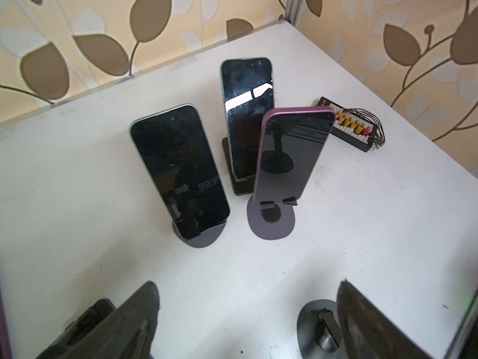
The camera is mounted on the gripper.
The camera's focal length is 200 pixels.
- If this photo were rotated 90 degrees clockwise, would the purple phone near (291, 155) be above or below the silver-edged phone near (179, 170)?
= below
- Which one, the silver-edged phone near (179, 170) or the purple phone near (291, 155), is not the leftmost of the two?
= the purple phone
